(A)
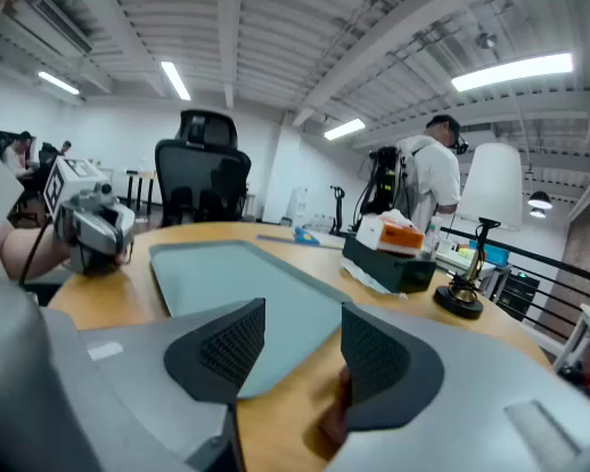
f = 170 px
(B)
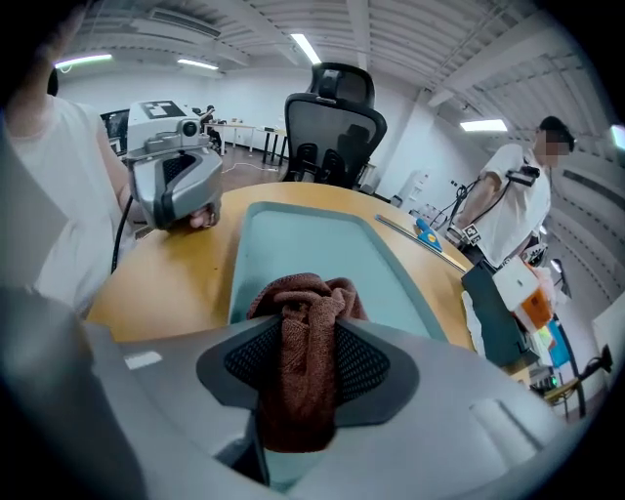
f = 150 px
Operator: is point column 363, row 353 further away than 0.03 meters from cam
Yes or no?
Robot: Yes
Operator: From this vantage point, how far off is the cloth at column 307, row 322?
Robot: 0.09 meters
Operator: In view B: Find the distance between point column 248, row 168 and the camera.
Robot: 2.66 meters
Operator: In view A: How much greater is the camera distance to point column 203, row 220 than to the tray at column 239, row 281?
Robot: 0.57 meters
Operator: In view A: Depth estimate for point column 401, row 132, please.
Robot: 2.81 meters
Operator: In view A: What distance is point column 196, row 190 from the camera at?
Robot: 0.84 meters
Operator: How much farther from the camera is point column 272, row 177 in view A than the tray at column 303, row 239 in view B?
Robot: 3.75 meters
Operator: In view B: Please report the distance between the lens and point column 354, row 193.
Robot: 0.51 meters
